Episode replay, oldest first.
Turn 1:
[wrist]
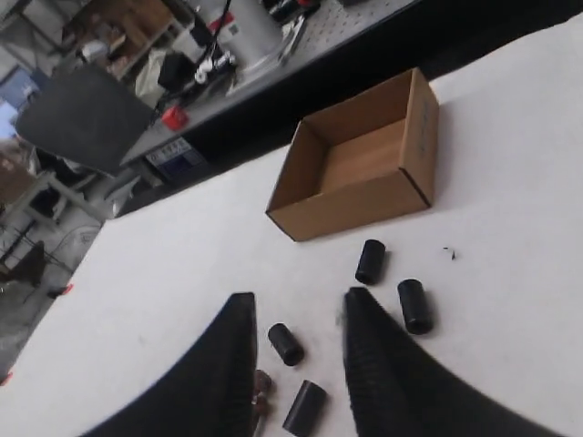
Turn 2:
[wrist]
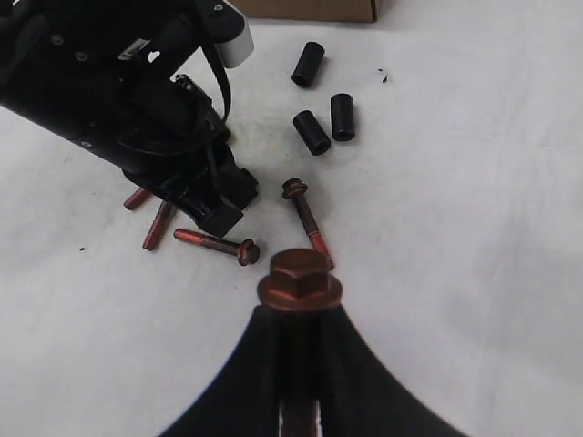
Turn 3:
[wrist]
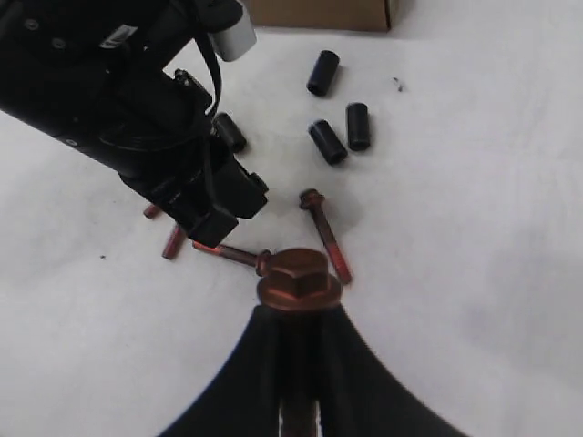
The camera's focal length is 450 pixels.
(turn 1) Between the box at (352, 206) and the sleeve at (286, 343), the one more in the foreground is the sleeve.
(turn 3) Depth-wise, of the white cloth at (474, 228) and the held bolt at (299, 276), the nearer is the held bolt.
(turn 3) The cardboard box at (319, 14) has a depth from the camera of 39 centimetres.
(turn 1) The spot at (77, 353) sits 56 centimetres from the camera.
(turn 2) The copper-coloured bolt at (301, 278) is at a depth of 10 centimetres.
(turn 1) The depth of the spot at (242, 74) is 86 centimetres.
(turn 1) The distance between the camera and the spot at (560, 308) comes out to 25 centimetres.
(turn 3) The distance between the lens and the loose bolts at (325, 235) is 32 centimetres.
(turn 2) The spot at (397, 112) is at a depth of 35 centimetres.
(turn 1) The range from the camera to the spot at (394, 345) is 8 centimetres.
